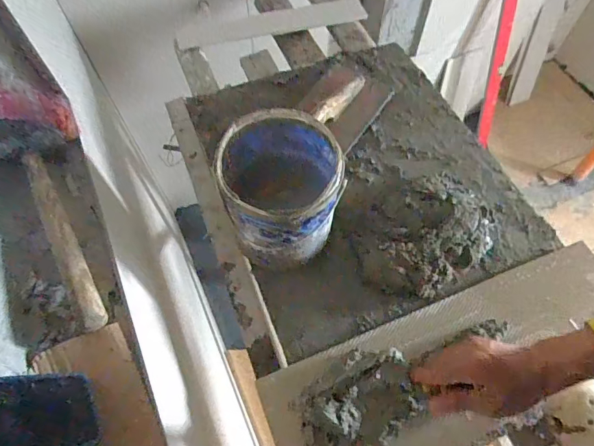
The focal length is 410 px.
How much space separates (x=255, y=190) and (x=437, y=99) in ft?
1.527

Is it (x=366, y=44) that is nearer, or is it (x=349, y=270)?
(x=349, y=270)

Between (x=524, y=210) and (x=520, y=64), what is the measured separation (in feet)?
4.415

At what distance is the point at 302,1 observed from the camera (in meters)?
1.038

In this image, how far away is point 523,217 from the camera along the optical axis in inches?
28.35

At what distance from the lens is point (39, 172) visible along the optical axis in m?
0.544

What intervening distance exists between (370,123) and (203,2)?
613 millimetres

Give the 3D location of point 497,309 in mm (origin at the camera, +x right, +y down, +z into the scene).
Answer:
(308, 132, 627)

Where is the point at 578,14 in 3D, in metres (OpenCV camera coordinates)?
(1.248, -0.922, 1.813)

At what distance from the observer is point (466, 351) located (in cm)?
42.1

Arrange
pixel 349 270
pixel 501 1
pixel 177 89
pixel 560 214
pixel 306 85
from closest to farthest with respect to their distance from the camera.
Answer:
pixel 349 270
pixel 306 85
pixel 177 89
pixel 501 1
pixel 560 214

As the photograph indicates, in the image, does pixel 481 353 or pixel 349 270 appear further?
pixel 349 270

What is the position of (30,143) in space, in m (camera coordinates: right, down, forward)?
(-0.358, -0.106, 0.550)

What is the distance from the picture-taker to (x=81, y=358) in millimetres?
467

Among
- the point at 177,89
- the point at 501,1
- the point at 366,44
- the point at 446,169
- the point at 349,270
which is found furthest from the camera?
the point at 501,1

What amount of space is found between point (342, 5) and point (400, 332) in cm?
80.1

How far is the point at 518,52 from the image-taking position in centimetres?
170.0

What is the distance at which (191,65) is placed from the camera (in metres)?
0.922

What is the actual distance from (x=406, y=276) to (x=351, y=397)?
20.8 cm

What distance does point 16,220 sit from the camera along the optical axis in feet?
1.758

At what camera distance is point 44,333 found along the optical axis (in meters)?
0.476

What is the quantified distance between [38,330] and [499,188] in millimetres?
756

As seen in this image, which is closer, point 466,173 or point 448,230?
point 448,230
